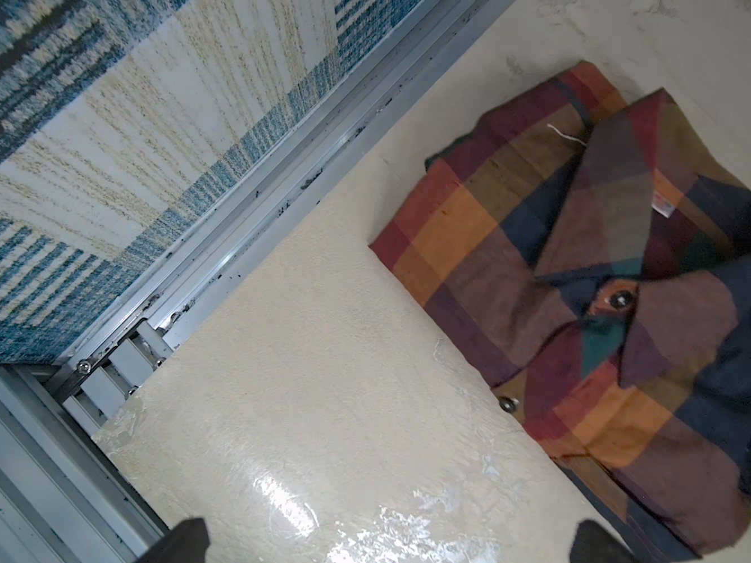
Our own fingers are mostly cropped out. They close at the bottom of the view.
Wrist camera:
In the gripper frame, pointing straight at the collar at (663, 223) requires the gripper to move up.
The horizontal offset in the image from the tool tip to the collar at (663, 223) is 207 mm right.
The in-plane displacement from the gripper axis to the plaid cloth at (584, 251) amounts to 126 mm right and 21 mm up.
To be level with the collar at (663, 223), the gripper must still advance 218 mm.
